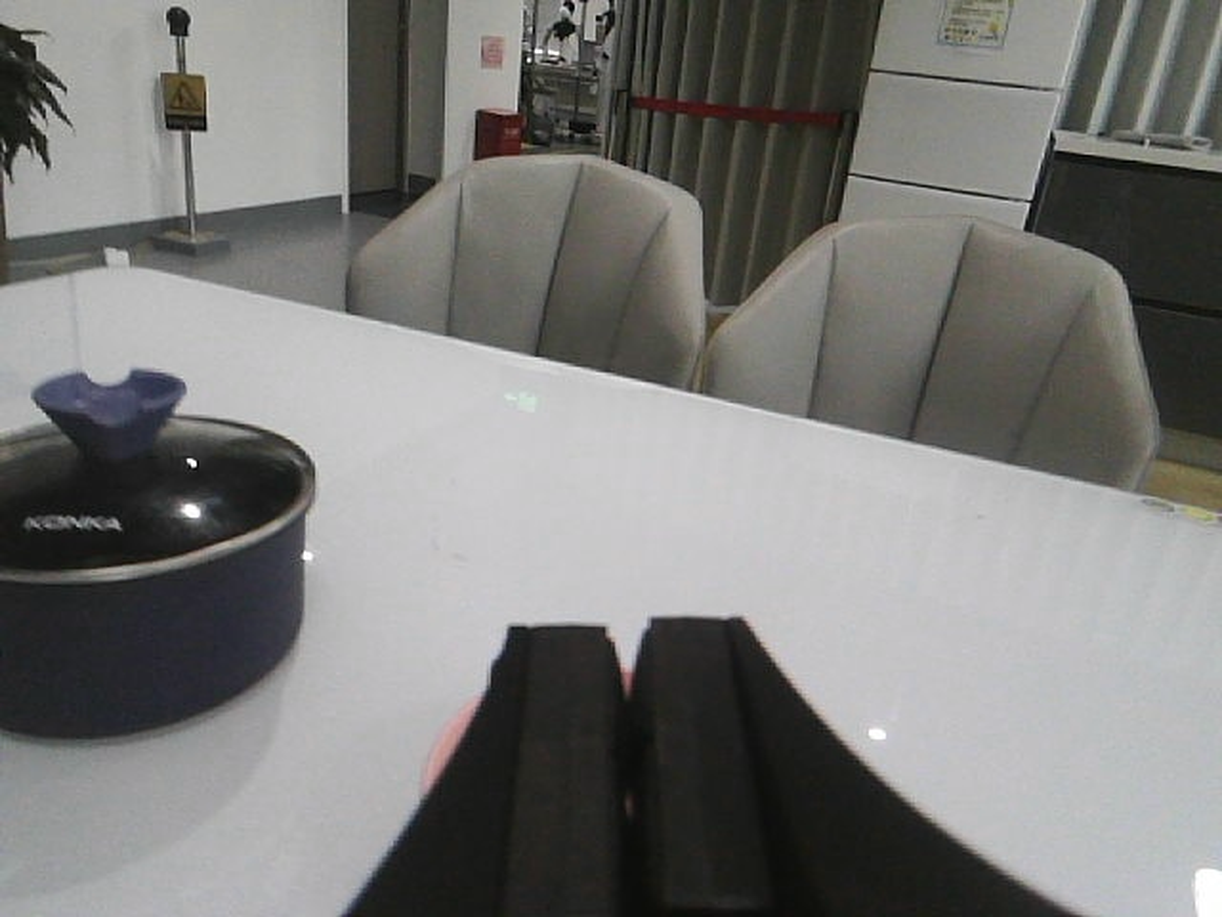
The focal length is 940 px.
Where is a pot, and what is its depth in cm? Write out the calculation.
Position in the image: (155, 526)
Edges: (157, 373), (157, 725)
Size in the image = 725 - 373 = 352 px
Real size ~ 15.8 cm
Distance from the camera = focal length * real size / size in the image = 940 * 15.8 / 352 = 42.2 cm
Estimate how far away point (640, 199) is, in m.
1.24
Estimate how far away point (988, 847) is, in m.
0.41
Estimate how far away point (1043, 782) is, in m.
0.46
